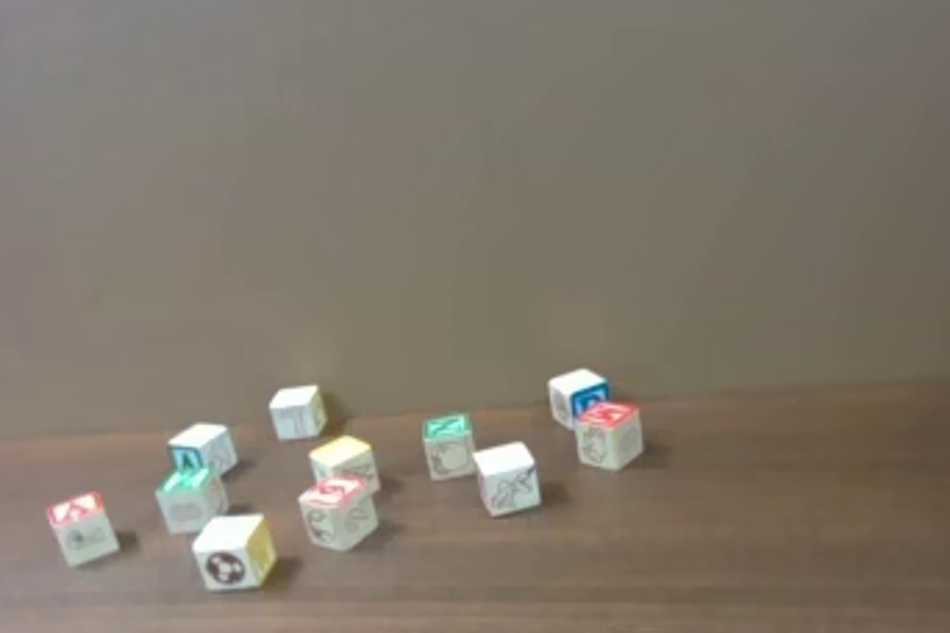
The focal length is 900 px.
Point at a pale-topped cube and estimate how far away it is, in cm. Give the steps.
Pixel: (231, 548)
Edge pixels: (196, 556), (273, 548)
Apparent size = √((273 - 196)² + (556 - 548)²) = 77 px
True size ≈ 4.0 cm
Depth = focal length · true size / apparent size = 900 · 4.0 / 77 = 46.8 cm
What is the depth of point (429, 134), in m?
0.58
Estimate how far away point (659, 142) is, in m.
0.56
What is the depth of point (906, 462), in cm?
50.8
